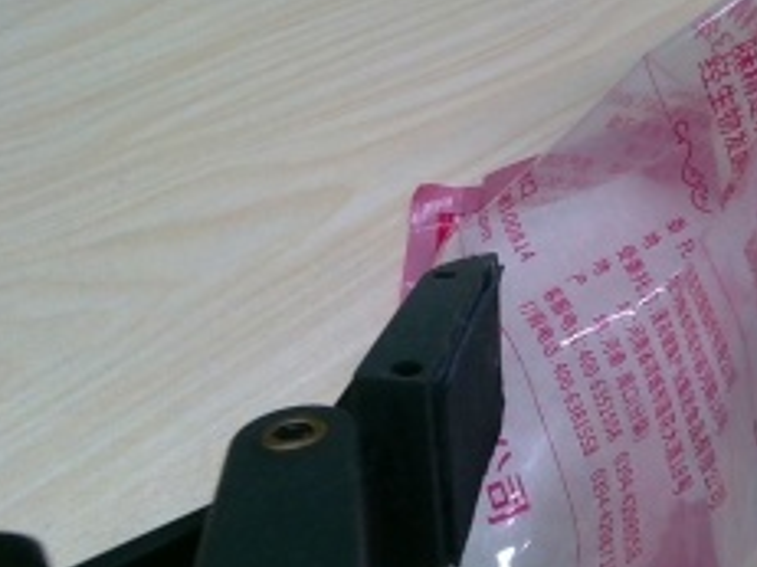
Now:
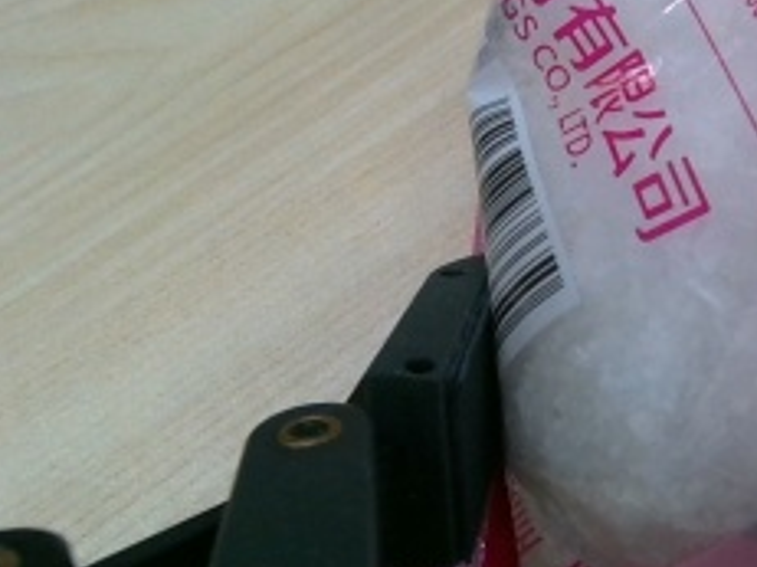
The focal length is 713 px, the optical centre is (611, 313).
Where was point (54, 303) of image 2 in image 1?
[78, 487]
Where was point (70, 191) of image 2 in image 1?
[94, 397]
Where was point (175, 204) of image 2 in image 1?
[175, 411]
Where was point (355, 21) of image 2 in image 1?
[320, 267]
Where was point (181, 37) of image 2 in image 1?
[186, 273]
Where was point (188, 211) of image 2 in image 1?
[185, 417]
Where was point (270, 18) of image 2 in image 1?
[255, 261]
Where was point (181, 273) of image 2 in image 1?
[177, 466]
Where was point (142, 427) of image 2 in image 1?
out of view
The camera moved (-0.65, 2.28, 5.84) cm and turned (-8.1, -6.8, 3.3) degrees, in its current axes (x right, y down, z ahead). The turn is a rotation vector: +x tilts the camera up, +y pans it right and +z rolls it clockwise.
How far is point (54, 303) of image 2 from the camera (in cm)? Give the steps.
In image 1: (78, 487)
Lens distortion: too large to triangulate
Estimated depth ≈ 11.2 cm
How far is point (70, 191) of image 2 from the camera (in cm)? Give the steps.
In image 1: (94, 397)
Lens distortion: small
Corrected for the turn = (94, 397) rotated by (8.1, 6.8, -3.3) degrees = (220, 318)
Shift in x = 220 - 70 = 150 px
Pixels from centre = 220 - 611 = -391 px
Depth = (focal length · move right - pixels from centre · move ahead) / shift = (713 · (-0.65) - (-391) · 5.84) / 150 = (-463.45 - (-2283.44)) / 150 = 1819.99 / 150 = 12.1 cm
